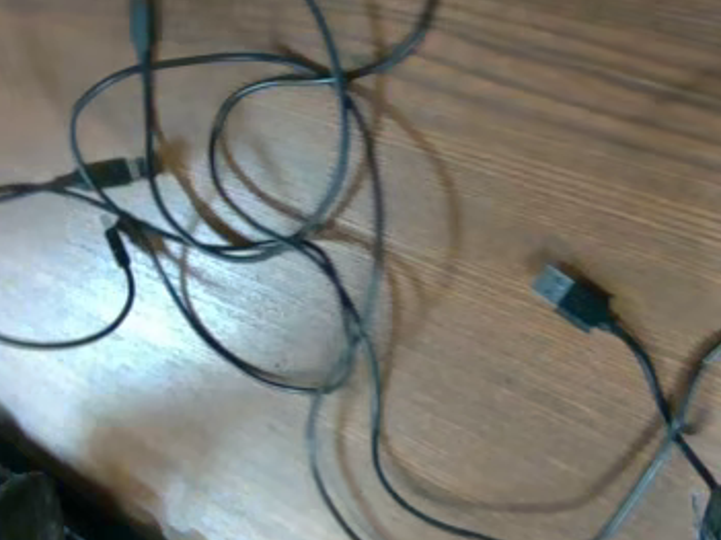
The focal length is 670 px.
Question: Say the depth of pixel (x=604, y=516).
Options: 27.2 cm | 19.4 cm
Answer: 27.2 cm

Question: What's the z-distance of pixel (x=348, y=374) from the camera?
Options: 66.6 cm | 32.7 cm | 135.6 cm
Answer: 32.7 cm

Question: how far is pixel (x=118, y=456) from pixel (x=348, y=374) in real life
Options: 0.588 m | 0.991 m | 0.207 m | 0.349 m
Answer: 0.207 m

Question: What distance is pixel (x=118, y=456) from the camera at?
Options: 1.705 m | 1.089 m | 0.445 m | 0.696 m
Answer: 0.445 m

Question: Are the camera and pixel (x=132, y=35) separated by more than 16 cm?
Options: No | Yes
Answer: Yes

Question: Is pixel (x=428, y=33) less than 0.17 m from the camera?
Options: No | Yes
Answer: No

